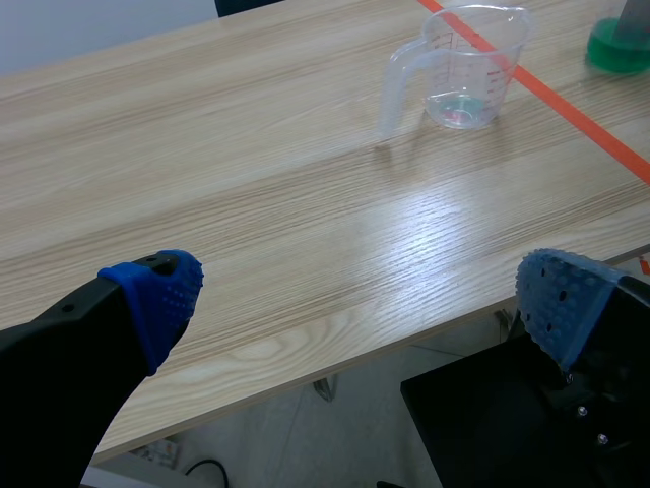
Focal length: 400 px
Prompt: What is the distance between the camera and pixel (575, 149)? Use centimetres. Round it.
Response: About 37 centimeters.

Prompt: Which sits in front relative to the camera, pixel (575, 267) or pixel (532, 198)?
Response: Pixel (575, 267).

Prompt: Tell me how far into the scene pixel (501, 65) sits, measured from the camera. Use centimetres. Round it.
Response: About 34 centimeters.

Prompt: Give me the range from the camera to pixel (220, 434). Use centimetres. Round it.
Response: About 92 centimeters.

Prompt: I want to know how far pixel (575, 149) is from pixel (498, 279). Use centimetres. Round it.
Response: About 17 centimeters.

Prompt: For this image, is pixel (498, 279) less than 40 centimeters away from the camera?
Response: Yes.

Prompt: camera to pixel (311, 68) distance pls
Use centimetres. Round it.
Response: About 50 centimeters.

